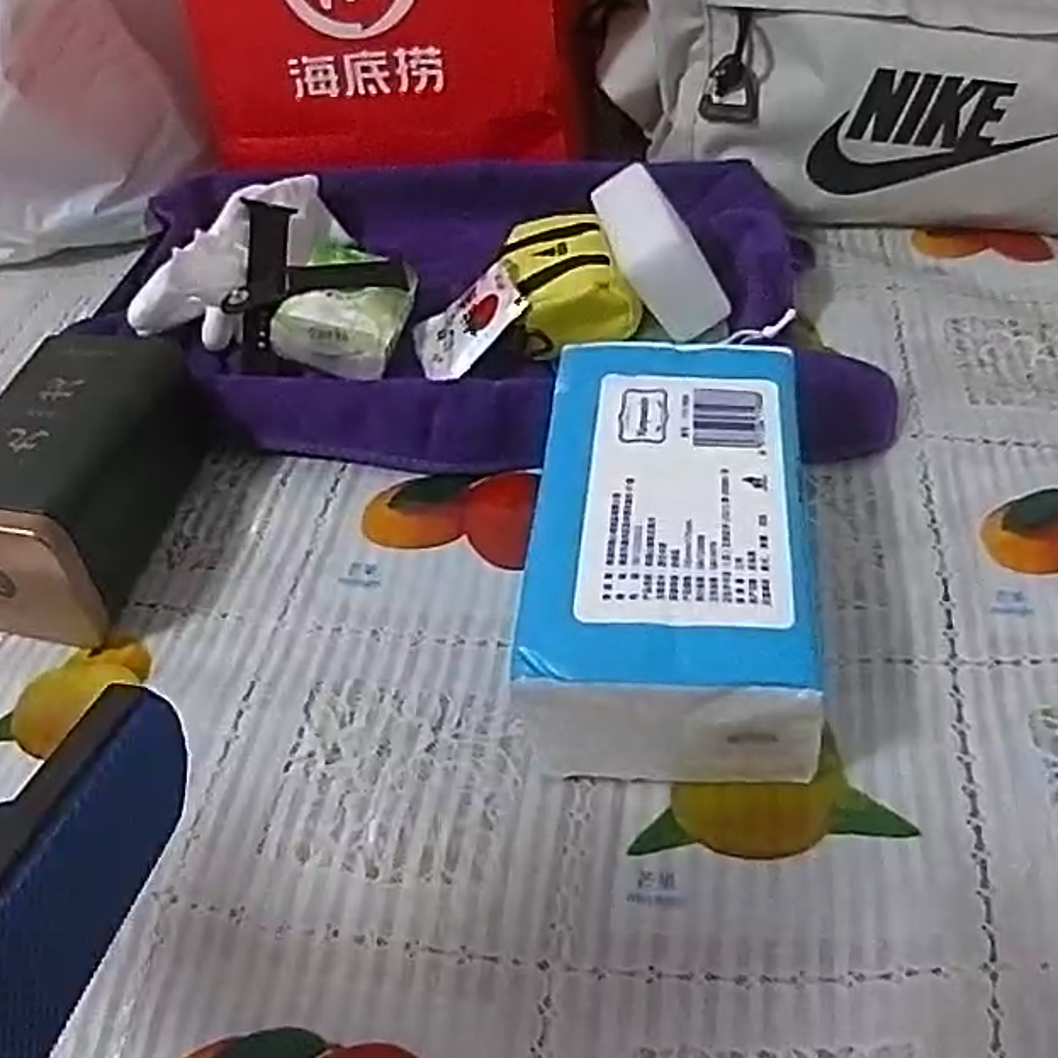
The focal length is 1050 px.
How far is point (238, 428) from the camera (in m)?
0.436
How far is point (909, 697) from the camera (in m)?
0.339
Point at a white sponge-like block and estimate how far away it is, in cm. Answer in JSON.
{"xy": [661, 241], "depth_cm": 43.9}
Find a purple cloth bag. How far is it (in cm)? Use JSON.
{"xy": [354, 410], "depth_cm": 42.6}
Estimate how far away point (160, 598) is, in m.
0.383
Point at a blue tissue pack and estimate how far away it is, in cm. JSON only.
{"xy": [669, 549], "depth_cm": 31.9}
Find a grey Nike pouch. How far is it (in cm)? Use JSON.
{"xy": [921, 73], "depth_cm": 53.6}
